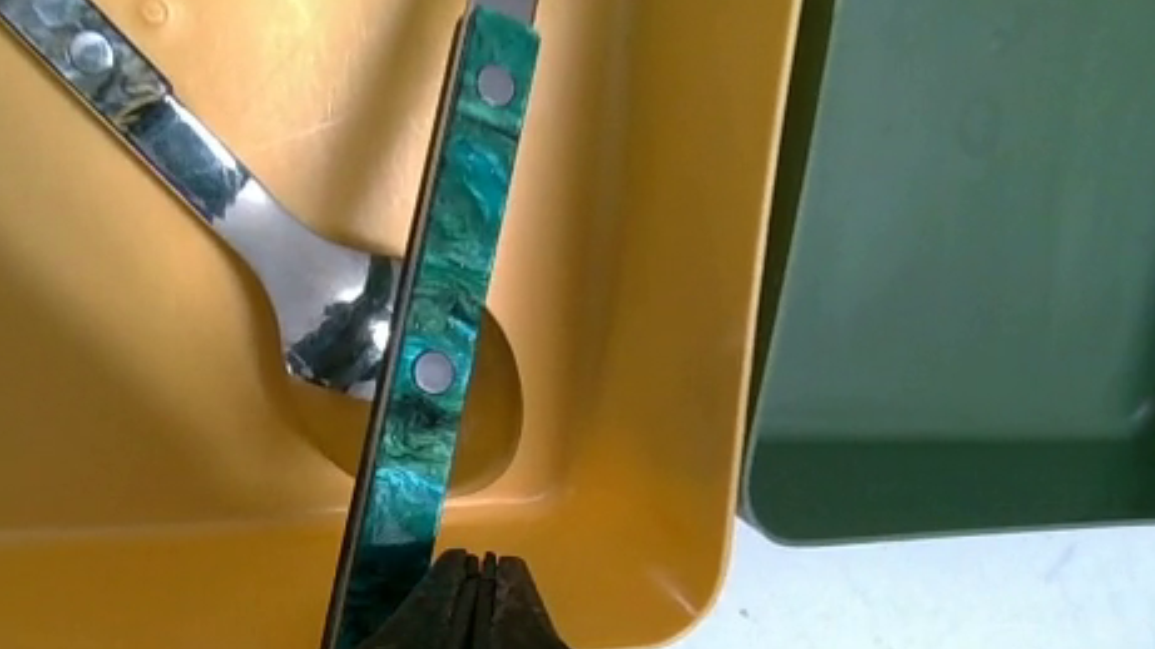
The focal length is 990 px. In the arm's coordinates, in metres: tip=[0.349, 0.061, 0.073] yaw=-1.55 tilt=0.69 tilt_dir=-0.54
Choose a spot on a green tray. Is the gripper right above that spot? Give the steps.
Green tray: pixel (1051, 304)
Spot straight below the gripper: (373, 459)
Error right in the picture ≈ 0.182 m
Error up in the picture ≈ 0.021 m
Picture right, in the arm's axes = (cos(yaw), sin(yaw)) = (cos(-1.55), sin(-1.55)) = (0.021, -1.000)
Picture up, in the arm's axes = (-sin(yaw), cos(yaw)) = (1.000, 0.021)
Move = error right × picture right + error up × picture up = 0.182 × (0.021, -1.000) + 0.021 × (1.000, 0.021) = (0.025, -0.182) m
Goal = tip + move = (0.349, 0.061) + (0.025, -0.182) = (0.374, -0.121) m
Length of the move = √(0.025² + (-0.182)²) = 0.184 m
Lined up (within 0.02 m)? 0.184 ≥ 0.02, so no
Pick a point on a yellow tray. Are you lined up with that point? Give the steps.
Yellow tray: pixel (38, 479)
Spot straight below the gripper: (373, 459)
Error right in the picture ≈ -0.063 m
Error up in the picture ≈ 0.003 m
Picture right, in the arm's axes = (cos(yaw), sin(yaw)) = (cos(-1.55), sin(-1.55)) = (0.021, -1.000)
Picture up, in the arm's axes = (-sin(yaw), cos(yaw)) = (1.000, 0.021)
Move = error right × picture right + error up × picture up = -0.063 × (0.021, -1.000) + 0.003 × (1.000, 0.021) = (0.002, 0.063) m
Goal = tip + move = (0.349, 0.061) + (0.002, 0.063) = (0.351, 0.124) m
Length of the move = √(0.002² + 0.063²) = 0.063 m
Lined up (within 0.02 m)? 0.063 ≥ 0.02, so no
